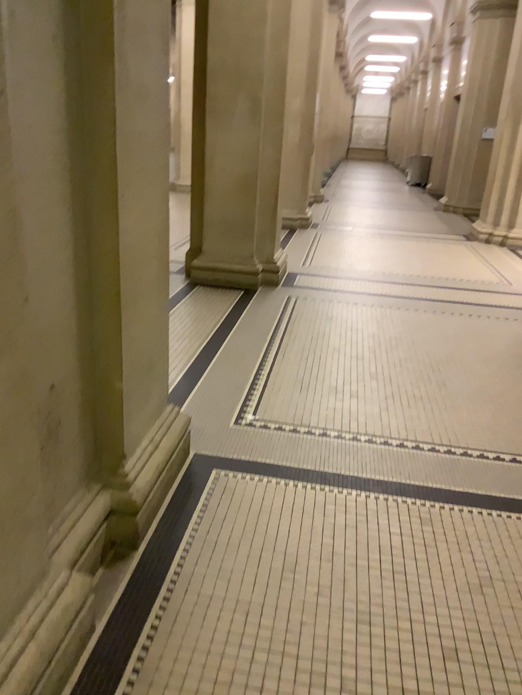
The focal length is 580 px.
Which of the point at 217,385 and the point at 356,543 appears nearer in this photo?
the point at 356,543

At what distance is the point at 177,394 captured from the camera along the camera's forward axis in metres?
3.39

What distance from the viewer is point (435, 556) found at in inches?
86.6

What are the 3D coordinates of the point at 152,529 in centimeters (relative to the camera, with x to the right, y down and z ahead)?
(-42, 73, 223)

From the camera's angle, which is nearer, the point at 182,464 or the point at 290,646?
the point at 290,646

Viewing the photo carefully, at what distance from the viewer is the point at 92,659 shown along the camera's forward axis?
1677mm

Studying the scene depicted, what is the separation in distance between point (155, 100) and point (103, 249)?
57 centimetres

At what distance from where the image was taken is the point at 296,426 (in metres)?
3.11

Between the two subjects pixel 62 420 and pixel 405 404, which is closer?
pixel 62 420

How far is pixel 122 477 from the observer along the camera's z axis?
85.0 inches

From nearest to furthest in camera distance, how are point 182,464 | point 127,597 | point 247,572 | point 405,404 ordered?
point 127,597 < point 247,572 < point 182,464 < point 405,404

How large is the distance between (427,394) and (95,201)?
98.8 inches

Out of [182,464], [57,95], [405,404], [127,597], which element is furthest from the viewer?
[405,404]

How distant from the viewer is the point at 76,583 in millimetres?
1675

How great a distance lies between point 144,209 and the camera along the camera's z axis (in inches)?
81.6

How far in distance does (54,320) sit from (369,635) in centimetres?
138

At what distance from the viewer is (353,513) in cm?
242

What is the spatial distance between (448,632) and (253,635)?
634 mm

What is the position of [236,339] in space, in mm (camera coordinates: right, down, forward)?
(-174, -4, 4289)

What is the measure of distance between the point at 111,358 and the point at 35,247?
0.62 meters

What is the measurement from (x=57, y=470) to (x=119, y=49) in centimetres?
129

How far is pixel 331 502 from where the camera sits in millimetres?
2484

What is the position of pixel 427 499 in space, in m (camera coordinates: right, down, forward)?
(0.74, 0.71, 2.55)
